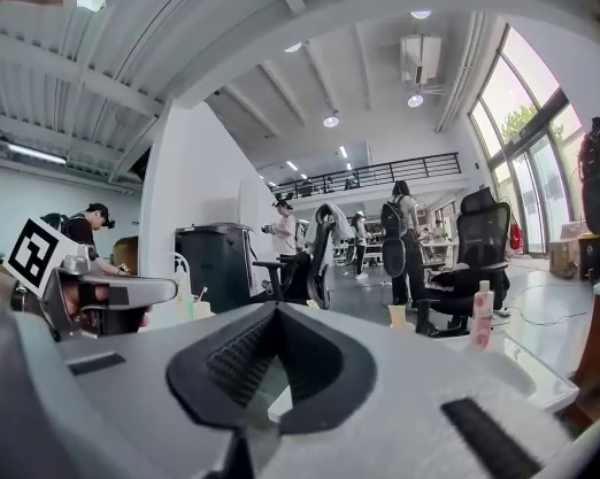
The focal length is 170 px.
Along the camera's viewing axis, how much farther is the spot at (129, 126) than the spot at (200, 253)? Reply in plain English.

Approximately 0.20 metres.

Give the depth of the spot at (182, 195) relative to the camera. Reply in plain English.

Somewhere near 2.05 metres.

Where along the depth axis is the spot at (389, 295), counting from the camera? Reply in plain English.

2.51 metres or so.

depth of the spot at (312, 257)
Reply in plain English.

That's 1.35 metres.

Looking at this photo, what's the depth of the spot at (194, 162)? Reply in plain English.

Its depth is about 2.26 metres.

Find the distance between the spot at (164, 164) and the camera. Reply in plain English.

It's about 1.15 metres away.

